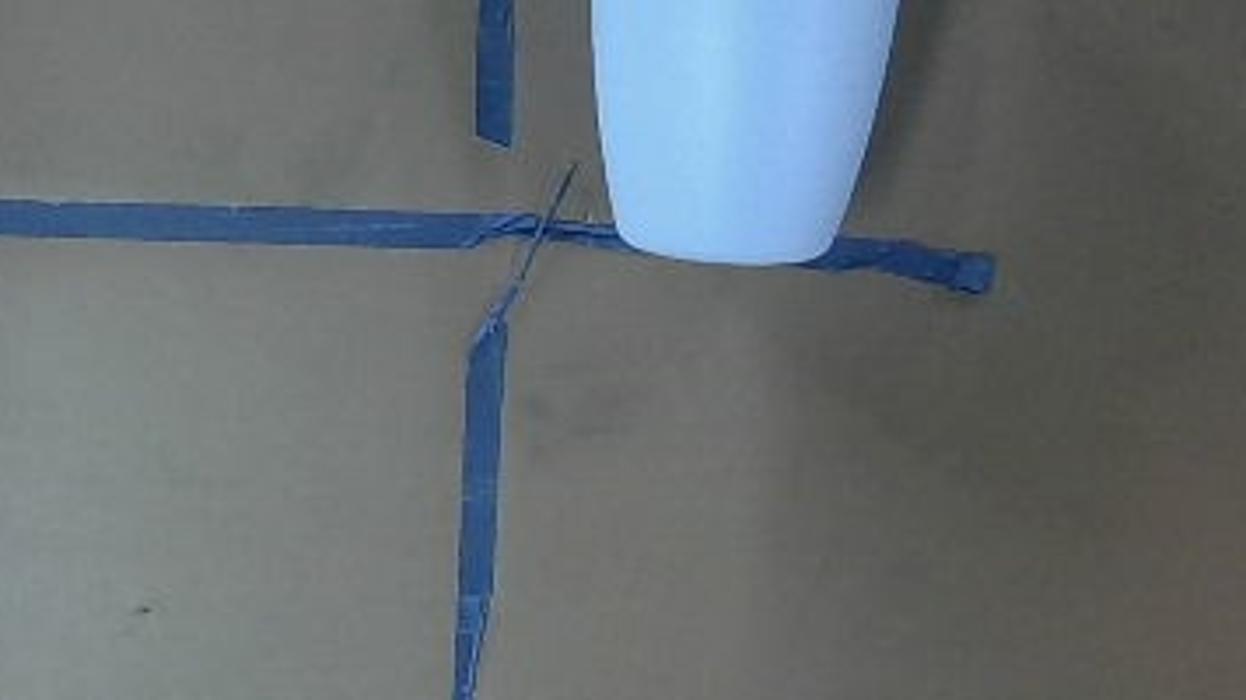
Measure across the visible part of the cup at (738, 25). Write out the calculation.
Actual span ≈ 6.9 cm
Opposite edges: (593, 21), (890, 31)
Apparent span = √((890 − 593)² + (31 − 21)²) = 297 px
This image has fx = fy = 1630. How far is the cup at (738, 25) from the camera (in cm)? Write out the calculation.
Depth = focal length × actual span / apparent span = 1630 × 6.9 / 297 = 37.9 cm
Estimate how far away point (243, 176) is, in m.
0.437
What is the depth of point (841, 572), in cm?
44.7
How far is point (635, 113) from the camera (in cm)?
38.4
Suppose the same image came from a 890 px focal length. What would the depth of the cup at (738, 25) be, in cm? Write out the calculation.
Depth = focal length × actual span / apparent span = 890 × 6.9 / 297 = 20.7 cm
